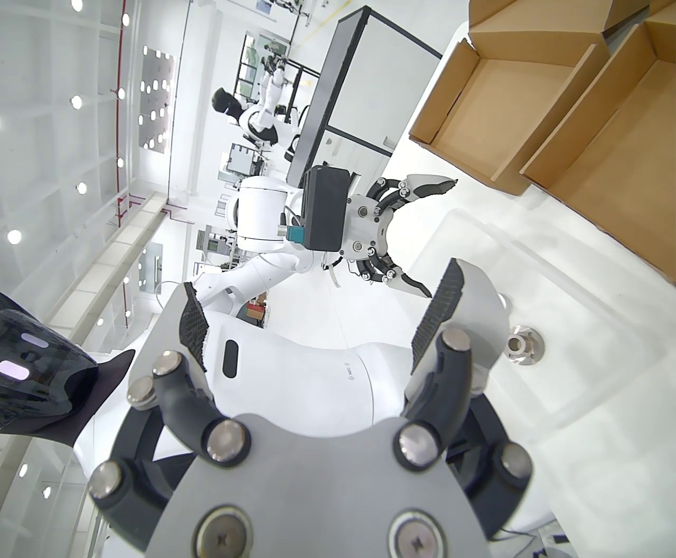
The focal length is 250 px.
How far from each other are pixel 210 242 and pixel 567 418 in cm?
533.6

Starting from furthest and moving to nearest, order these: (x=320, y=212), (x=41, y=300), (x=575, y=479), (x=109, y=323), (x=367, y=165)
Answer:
(x=109, y=323)
(x=41, y=300)
(x=367, y=165)
(x=575, y=479)
(x=320, y=212)

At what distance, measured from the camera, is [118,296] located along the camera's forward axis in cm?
469.4

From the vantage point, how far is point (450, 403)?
6.1 cm

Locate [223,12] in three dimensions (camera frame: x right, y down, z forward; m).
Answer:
(-1.435, -3.806, 3.445)

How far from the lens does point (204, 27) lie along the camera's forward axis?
3.521 meters

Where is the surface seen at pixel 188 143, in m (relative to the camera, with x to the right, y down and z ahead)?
(-2.352, -2.241, 4.362)

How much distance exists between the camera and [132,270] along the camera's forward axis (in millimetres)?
5058

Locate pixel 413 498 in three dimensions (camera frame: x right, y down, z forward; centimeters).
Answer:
(1.8, 4.5, 4.7)

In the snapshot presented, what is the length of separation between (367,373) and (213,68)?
5095 mm

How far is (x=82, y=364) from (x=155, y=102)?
527.0cm

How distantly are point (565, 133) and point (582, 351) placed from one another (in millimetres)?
280

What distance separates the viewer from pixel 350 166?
104.2 centimetres

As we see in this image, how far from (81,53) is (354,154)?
4.403 m

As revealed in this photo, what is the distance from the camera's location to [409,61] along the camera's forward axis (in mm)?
840

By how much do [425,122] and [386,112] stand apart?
1.395 ft

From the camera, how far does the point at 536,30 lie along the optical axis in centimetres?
33.3

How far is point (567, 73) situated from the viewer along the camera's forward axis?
0.341 meters

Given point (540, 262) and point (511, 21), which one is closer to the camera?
point (540, 262)

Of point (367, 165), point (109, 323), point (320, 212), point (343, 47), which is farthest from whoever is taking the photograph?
point (109, 323)

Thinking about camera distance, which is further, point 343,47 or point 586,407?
point 343,47

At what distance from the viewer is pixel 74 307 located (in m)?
3.704

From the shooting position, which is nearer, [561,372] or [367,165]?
[561,372]
